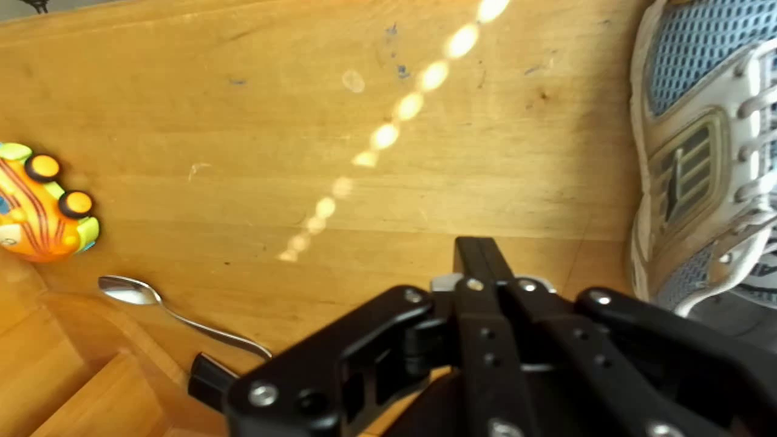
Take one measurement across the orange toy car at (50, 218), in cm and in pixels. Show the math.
Real size ≈ 10.2 cm
Endpoints: (50, 156), (50, 260)
Apparent size = 260 − 156 = 104 px
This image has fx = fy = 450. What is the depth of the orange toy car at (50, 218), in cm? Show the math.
Distance = focal length × real size ÷ apparent size = 450 × 10.2 ÷ 104 = 44.1 cm
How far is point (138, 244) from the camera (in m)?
0.470
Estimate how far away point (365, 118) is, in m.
0.323
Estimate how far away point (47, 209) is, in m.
0.426
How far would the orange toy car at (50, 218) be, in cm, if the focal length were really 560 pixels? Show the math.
Distance = focal length × real size ÷ apparent size = 560 × 10.2 ÷ 104 = 54.9 cm
